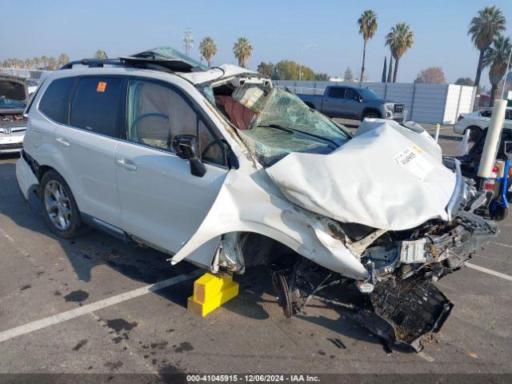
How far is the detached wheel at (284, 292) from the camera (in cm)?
318.2
